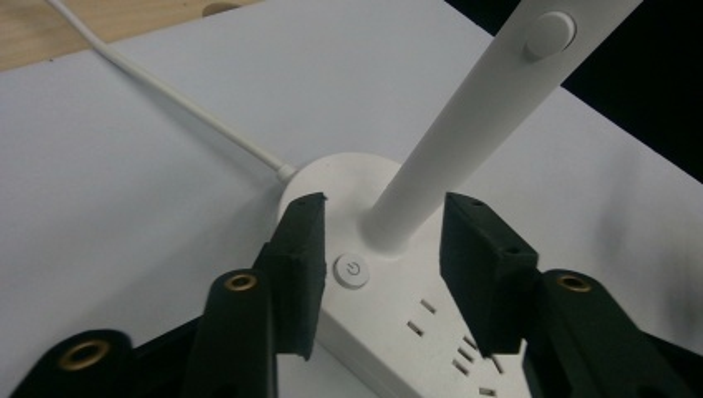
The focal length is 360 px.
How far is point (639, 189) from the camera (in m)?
0.34
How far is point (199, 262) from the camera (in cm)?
16.7
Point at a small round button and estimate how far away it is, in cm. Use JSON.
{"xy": [350, 269], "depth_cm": 15.5}
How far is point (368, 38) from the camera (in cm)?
32.8
